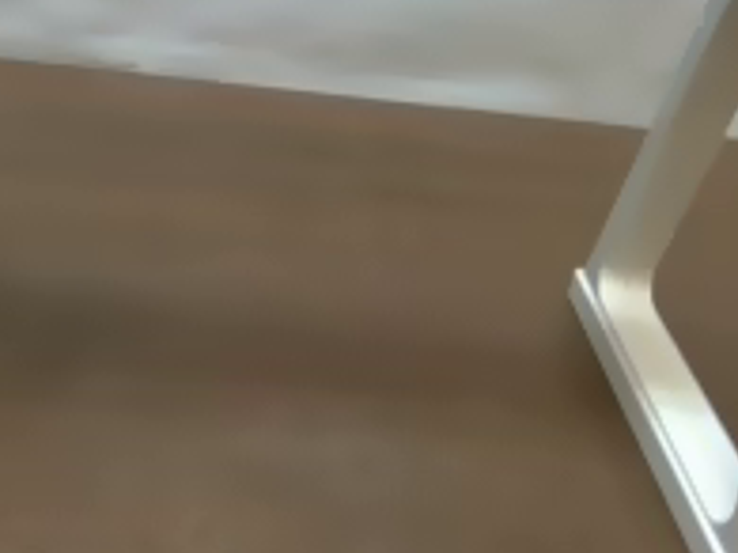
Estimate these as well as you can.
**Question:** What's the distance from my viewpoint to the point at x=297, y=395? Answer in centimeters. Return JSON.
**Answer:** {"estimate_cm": 41.6}

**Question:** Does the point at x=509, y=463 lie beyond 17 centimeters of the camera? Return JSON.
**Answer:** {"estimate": true}

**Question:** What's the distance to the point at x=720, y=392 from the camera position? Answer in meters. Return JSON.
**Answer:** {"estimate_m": 0.467}

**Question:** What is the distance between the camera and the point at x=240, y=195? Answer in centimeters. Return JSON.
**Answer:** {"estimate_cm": 52.9}

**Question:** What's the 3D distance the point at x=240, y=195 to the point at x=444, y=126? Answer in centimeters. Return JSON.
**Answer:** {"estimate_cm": 14.1}

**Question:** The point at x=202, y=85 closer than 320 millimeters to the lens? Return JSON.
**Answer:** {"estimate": false}

